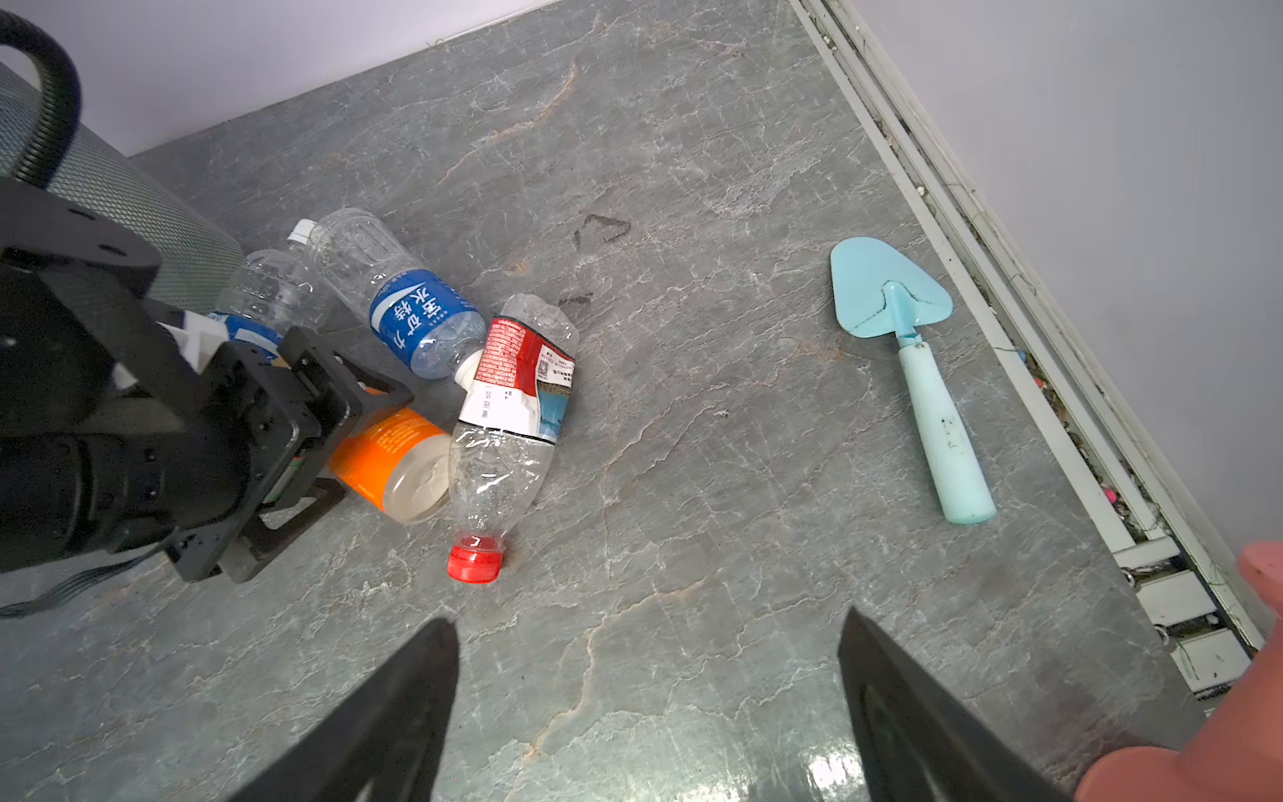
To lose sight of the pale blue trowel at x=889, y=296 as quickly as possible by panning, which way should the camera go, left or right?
Left.
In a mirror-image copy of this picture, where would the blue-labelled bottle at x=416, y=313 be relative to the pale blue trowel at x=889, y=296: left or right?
Right.
